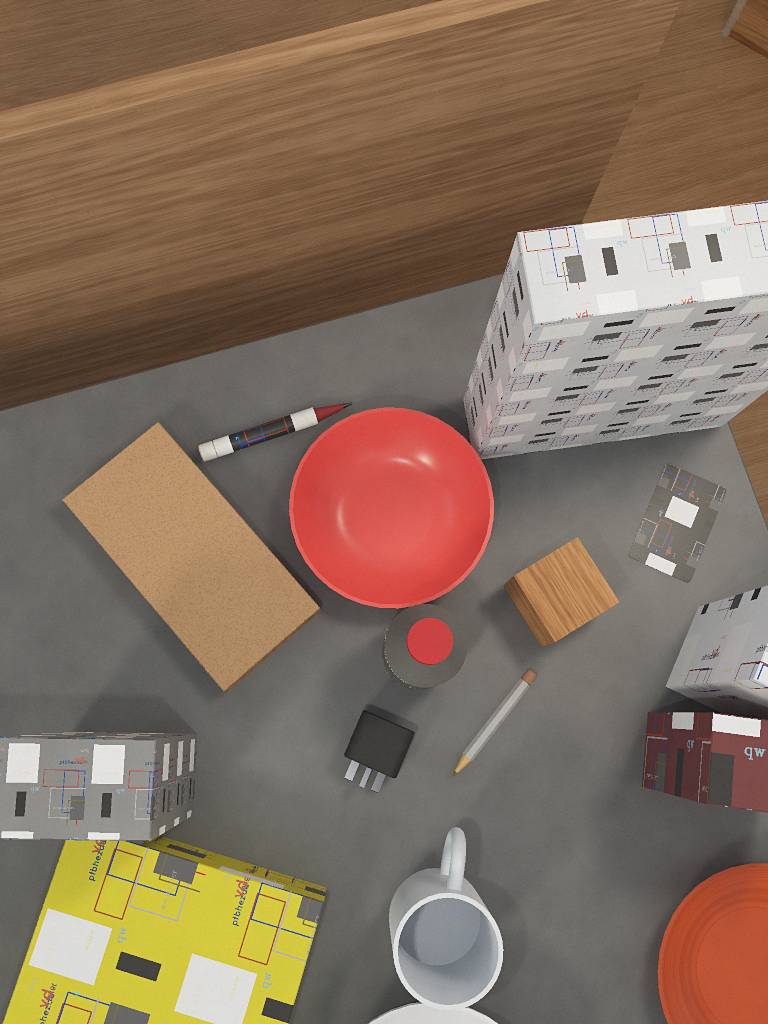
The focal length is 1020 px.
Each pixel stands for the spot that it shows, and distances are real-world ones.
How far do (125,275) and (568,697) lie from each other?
52.7 cm

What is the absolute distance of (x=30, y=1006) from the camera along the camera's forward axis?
698 mm

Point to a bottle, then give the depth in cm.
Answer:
(424, 647), 66.8 cm

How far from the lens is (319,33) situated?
696 mm

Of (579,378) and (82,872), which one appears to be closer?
(579,378)

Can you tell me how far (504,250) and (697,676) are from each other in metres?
0.551

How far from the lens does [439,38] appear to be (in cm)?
71.0

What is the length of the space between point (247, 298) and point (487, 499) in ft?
1.245

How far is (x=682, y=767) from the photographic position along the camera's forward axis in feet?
2.297

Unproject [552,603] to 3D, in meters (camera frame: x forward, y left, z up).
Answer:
(0.761, -0.125, -0.068)

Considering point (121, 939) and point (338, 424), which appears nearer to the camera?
point (121, 939)

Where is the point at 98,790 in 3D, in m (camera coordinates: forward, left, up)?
(0.627, 0.175, -0.171)

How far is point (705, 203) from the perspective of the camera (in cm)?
155.8

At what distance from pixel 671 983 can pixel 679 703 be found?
0.668 ft

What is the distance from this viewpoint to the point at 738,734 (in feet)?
2.134

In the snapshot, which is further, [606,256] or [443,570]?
[443,570]

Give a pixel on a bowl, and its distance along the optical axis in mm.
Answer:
(391, 507), 827 mm

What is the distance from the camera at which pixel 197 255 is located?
0.912m

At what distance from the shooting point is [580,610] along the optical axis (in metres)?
0.761
